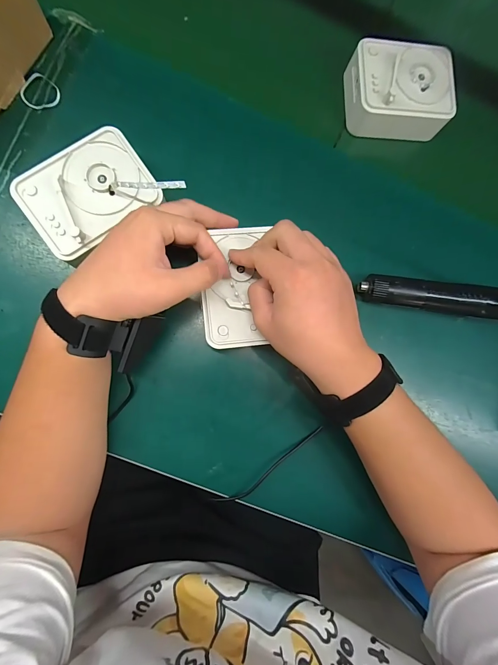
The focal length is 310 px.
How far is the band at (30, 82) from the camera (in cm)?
34.6
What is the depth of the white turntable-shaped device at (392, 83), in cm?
39.2
